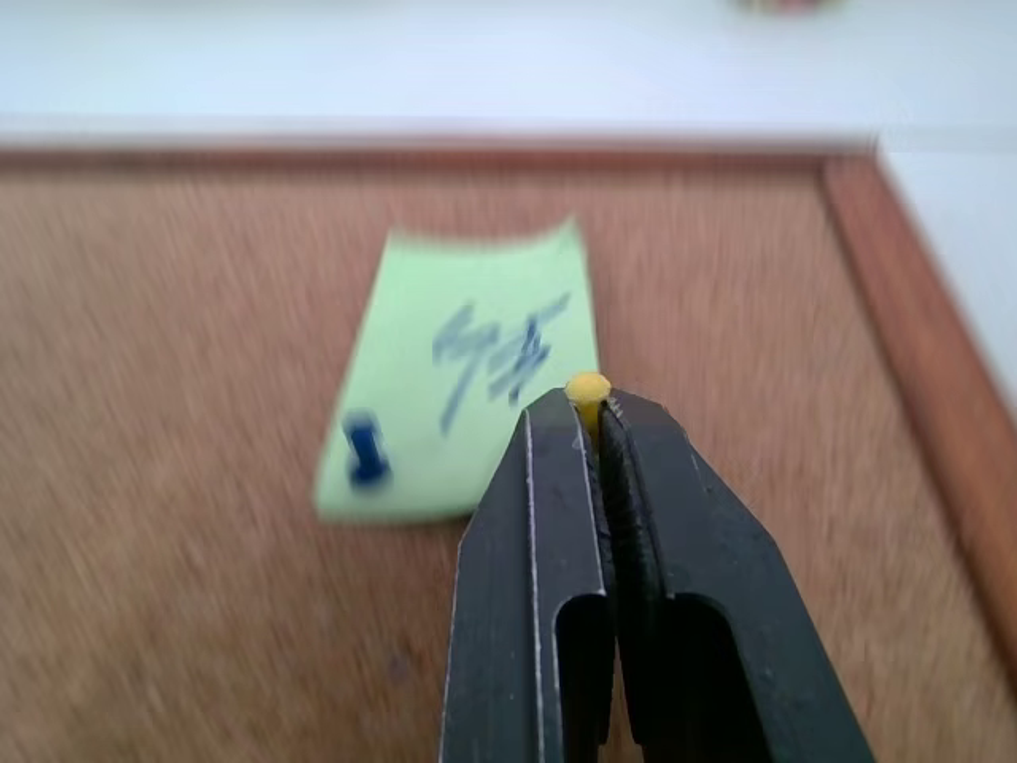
[request] What gripper opening do I need for the green note near (474,326) (centimetres)? Use a full sentence.
[reply] Side to side, the width of the green note near (474,326) is about 5.4 centimeters.
[request] How distant is the yellow pushpin near (588,390) from the blue pushpin near (369,469) (centimetres)? Reply in plain English.
[reply] Straight-line distance, the blue pushpin near (369,469) to the yellow pushpin near (588,390): 4.6 centimeters.
[request] Camera distance of the yellow pushpin near (588,390) (centimetres)? Use a full sentence.
[reply] Along the camera's viewing axis, the yellow pushpin near (588,390) is 9.5 centimeters out.
